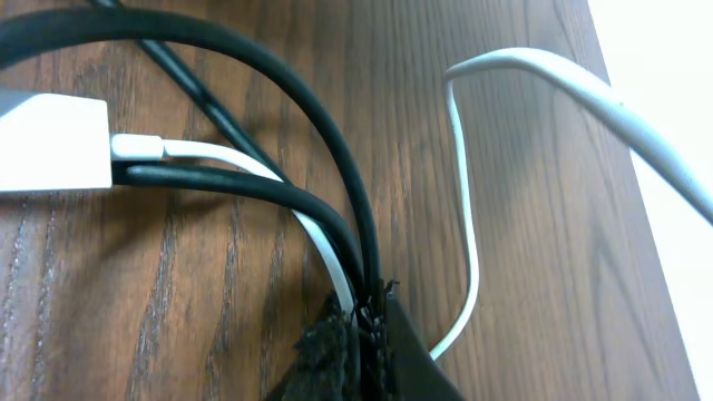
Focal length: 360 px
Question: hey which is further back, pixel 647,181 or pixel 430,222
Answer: Pixel 647,181.

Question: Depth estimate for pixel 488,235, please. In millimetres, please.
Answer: Approximately 149 millimeters.

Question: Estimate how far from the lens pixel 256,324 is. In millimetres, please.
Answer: Approximately 87 millimeters.

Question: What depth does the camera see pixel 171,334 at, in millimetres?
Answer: Approximately 76 millimeters.

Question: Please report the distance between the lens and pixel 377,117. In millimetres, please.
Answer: Approximately 127 millimeters.

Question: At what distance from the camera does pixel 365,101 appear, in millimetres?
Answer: Approximately 126 millimeters.

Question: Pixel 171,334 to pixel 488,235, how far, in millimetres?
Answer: Approximately 120 millimeters.

